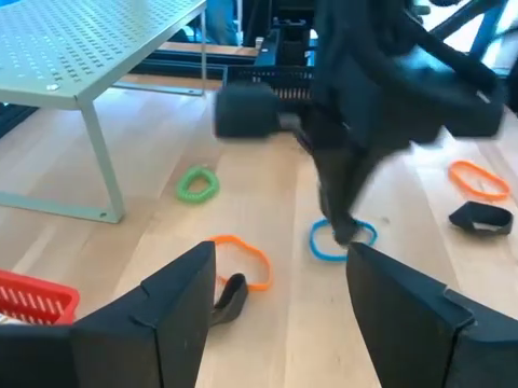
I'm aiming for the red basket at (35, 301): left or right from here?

Confirmed: left.

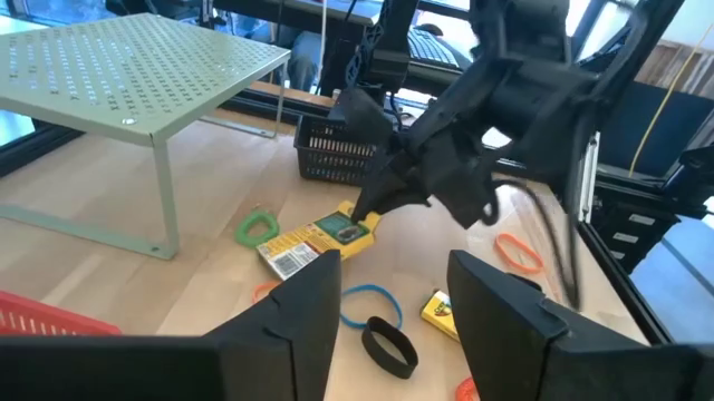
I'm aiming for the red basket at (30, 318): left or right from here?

Confirmed: left.

